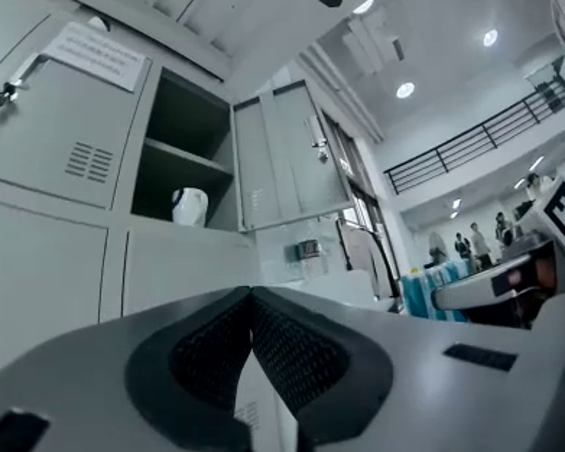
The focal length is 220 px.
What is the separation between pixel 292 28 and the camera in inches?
42.16

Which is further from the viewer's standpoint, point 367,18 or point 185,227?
point 367,18

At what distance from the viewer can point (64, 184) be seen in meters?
0.22

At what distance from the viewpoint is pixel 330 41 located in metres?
3.18

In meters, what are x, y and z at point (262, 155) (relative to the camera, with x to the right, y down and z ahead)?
(-0.050, -0.182, 0.539)

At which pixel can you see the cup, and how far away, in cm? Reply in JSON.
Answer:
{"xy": [190, 205], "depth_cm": 41.8}

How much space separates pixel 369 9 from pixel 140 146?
4.67 metres

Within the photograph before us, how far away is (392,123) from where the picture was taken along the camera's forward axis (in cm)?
562.5

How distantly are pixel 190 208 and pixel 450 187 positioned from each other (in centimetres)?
671.5

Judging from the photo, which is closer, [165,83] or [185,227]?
[185,227]

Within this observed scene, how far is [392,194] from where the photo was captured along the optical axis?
19.091ft

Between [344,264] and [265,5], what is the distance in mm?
2082

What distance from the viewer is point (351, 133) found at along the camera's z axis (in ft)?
17.63

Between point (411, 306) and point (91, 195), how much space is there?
1.59m

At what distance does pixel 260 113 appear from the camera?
576 mm

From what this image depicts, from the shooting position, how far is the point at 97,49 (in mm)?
267

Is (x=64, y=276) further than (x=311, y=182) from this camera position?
No

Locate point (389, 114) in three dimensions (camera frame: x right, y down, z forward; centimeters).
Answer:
(300.1, -287.2, 524.2)
